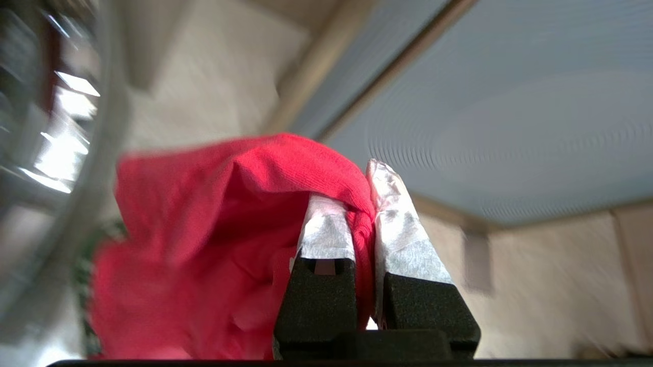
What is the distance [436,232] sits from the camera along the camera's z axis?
113.2 cm

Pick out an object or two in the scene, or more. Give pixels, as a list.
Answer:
- red garment [203,229]
